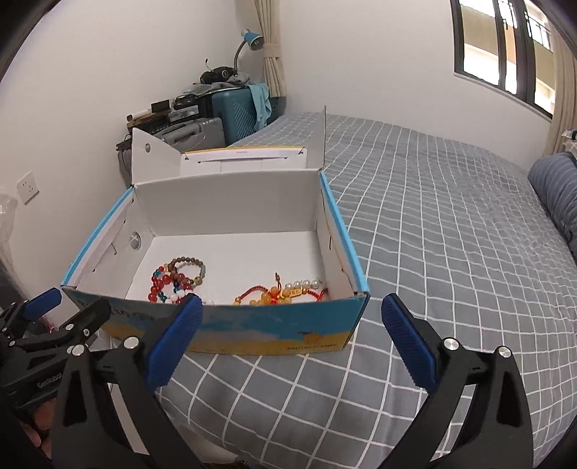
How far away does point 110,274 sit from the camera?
0.806ft

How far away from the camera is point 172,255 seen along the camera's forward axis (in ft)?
1.142

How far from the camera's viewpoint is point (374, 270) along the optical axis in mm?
321

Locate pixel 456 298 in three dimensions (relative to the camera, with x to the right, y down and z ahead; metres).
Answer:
(0.249, 0.097, 0.265)

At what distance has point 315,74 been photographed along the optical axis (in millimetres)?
1017

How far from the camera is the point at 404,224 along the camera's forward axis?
0.420 meters

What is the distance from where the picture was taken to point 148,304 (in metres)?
0.150

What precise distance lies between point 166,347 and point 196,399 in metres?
0.193

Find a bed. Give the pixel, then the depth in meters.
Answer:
(432,252), 0.350 meters

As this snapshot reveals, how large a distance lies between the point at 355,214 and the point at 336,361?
30.6 centimetres

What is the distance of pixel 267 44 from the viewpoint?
88.3cm

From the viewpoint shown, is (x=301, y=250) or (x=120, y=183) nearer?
(x=301, y=250)

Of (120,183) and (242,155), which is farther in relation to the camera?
(120,183)

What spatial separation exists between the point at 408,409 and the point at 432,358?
7.51 inches

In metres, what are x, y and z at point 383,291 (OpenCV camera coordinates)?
(0.126, 0.080, 0.289)

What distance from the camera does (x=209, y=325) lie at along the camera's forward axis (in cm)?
17.2

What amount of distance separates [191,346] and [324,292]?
18.5cm

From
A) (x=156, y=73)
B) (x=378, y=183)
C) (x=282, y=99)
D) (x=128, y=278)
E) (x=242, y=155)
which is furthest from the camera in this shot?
(x=282, y=99)
